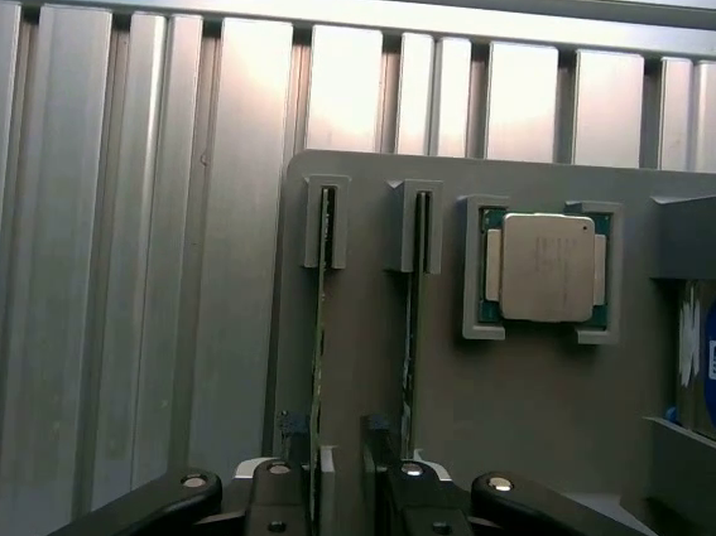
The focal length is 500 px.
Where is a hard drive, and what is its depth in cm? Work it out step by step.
Position in the image: (701, 358)
Edge pixels: (695, 280), (695, 430)
Size in the image = 430 - 280 = 150 px
True size ≈ 6.0 cm
Distance from the camera = focal length · true size / size in the image = 500 · 6.0 / 150 = 20.0 cm
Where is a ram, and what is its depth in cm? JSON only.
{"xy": [322, 353], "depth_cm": 20.6}
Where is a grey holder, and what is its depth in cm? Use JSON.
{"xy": [538, 439], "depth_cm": 20.9}
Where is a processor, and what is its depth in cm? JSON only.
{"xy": [547, 266], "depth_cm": 19.7}
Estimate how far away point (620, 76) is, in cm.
22.3
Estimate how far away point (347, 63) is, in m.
0.219
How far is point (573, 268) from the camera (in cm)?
19.7
